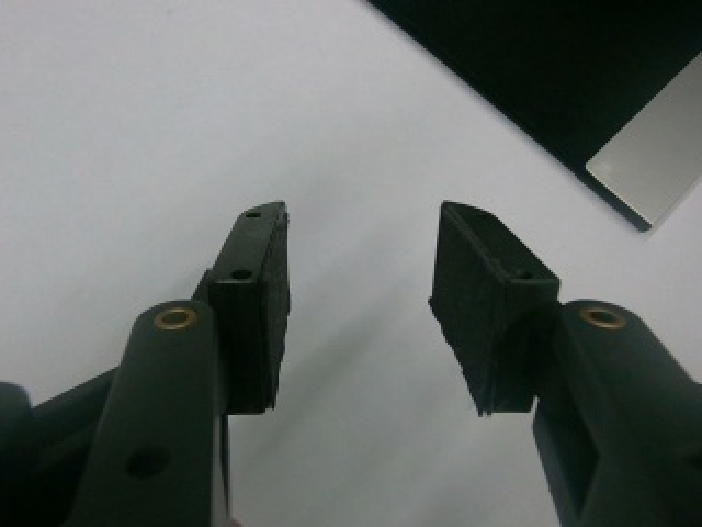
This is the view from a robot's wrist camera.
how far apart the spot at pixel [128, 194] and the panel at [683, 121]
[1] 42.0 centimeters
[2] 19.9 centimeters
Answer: 2
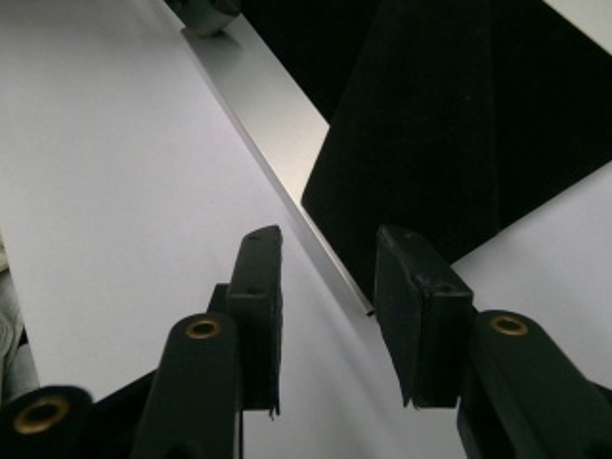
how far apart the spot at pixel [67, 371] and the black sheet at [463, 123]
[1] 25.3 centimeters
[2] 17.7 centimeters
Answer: 2
